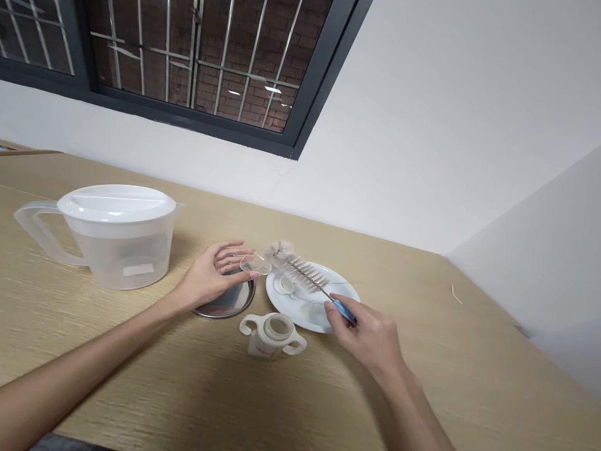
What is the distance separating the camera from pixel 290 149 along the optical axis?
0.729 m

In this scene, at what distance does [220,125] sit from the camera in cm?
66.7

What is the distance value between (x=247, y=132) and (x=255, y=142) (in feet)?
0.166

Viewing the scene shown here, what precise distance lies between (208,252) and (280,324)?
0.170 meters

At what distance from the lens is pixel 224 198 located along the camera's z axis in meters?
0.808

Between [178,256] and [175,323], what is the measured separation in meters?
0.200

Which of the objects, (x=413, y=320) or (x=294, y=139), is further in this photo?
(x=294, y=139)

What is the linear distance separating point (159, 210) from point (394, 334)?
1.290 ft

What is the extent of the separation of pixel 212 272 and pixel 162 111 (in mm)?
818

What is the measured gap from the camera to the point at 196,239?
52.8 centimetres

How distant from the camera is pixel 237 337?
0.308 metres

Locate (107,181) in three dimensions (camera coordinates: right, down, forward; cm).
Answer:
(-83.3, -25.2, 73.0)

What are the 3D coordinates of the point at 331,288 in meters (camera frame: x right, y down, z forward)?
(0.065, 0.183, 0.442)

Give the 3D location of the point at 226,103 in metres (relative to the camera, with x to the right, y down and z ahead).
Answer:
(-0.574, -1.236, 1.419)

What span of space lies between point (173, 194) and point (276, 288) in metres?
0.649

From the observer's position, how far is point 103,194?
23.7 centimetres

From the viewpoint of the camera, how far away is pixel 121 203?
240mm

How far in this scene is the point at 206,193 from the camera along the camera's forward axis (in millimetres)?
806

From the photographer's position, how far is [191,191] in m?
0.785
